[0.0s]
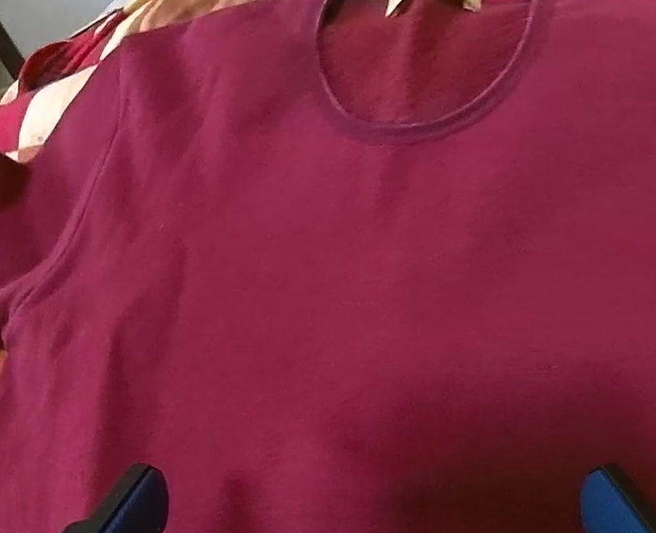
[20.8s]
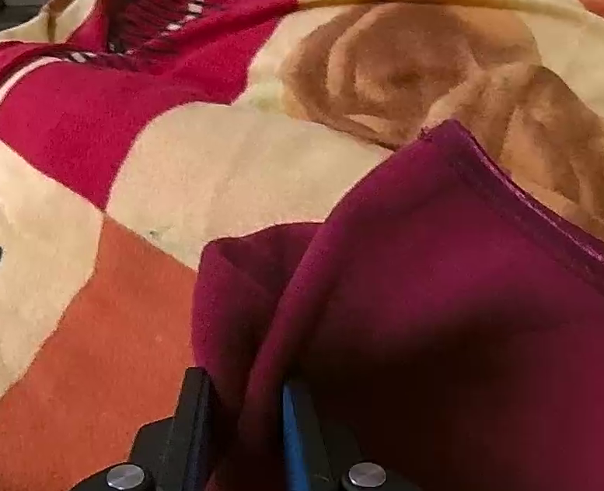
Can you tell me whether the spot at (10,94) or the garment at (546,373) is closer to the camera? The garment at (546,373)
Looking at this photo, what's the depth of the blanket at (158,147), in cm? 18.8 centimetres
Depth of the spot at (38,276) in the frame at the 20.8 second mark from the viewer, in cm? 19.7 centimetres
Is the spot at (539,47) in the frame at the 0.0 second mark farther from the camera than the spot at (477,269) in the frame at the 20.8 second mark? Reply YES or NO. YES
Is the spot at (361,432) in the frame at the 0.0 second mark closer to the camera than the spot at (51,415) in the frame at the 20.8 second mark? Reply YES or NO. YES
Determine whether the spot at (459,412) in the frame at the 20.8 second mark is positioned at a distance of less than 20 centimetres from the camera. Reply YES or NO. YES
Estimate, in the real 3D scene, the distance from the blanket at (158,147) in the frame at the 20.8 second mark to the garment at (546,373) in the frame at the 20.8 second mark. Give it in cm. 16.2 centimetres
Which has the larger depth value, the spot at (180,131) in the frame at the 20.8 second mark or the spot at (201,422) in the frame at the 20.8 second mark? The spot at (180,131) in the frame at the 20.8 second mark
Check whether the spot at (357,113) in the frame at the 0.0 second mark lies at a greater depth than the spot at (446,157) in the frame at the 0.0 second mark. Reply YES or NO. YES
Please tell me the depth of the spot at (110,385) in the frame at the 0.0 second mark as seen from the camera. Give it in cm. 16.9 centimetres
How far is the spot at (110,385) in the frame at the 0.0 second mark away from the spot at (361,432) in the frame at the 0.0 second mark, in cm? 9.9 centimetres
